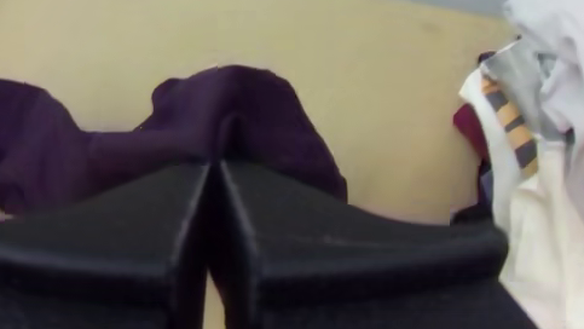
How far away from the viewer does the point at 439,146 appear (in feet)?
1.464

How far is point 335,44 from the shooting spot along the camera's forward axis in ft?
1.697

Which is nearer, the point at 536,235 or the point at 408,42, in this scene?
the point at 536,235

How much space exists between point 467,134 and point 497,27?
18.5 cm

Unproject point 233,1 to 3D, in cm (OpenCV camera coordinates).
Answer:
(-8.2, -23.6, 56.8)

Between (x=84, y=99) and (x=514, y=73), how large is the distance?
52.5cm

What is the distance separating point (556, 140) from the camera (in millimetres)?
273

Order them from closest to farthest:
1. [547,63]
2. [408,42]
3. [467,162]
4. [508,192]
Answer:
1. [547,63]
2. [508,192]
3. [467,162]
4. [408,42]

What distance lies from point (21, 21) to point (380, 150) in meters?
0.663

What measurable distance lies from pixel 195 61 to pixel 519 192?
42.4 cm

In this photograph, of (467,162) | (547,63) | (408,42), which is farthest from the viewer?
(408,42)

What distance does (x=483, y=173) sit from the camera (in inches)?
16.20

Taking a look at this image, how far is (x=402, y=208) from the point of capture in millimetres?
425

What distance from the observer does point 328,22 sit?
1.750 ft

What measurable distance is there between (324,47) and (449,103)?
0.174 meters

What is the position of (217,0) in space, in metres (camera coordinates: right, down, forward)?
(-0.109, -0.241, 0.573)

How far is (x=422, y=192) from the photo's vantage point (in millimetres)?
429

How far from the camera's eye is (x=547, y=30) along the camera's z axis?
0.272 meters

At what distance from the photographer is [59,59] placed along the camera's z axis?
0.562 m

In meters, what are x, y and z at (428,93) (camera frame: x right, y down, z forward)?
(0.164, -0.076, 0.474)

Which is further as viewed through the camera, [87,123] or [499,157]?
[87,123]

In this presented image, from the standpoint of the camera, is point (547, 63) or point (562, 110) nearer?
point (562, 110)

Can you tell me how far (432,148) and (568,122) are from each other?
0.637ft
